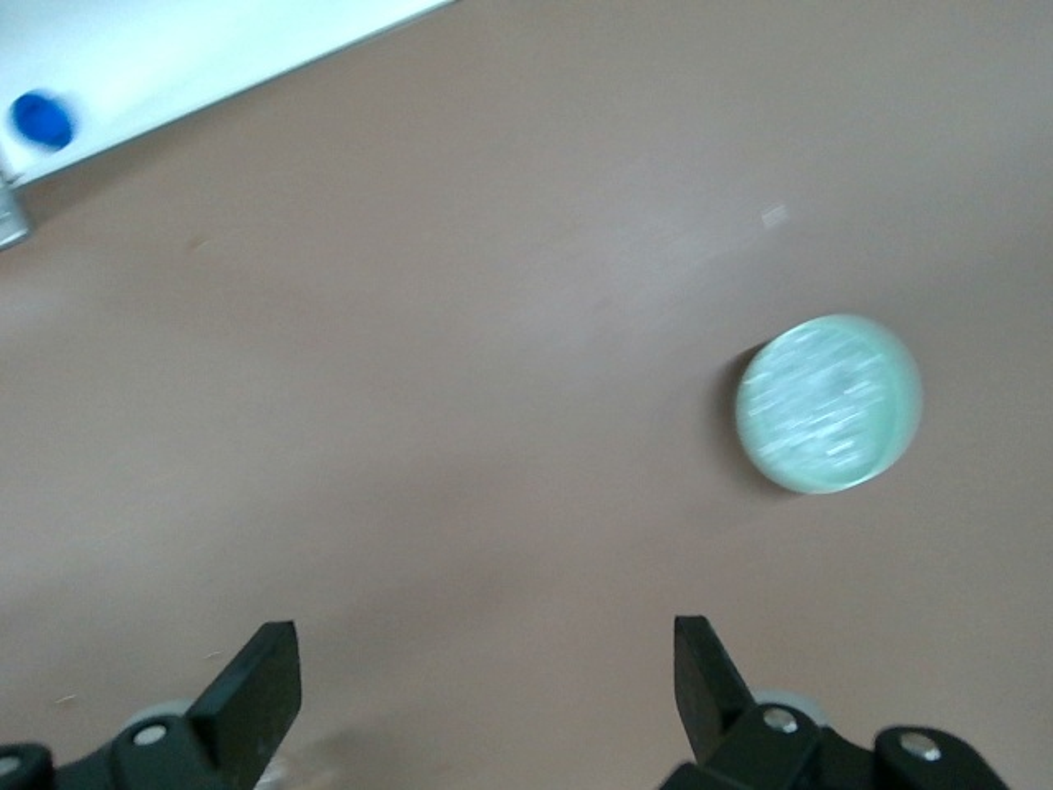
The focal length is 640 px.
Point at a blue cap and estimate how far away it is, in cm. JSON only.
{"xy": [35, 119], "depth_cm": 50.9}
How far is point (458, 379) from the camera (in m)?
0.532
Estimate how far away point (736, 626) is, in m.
0.547
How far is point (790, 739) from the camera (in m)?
0.099
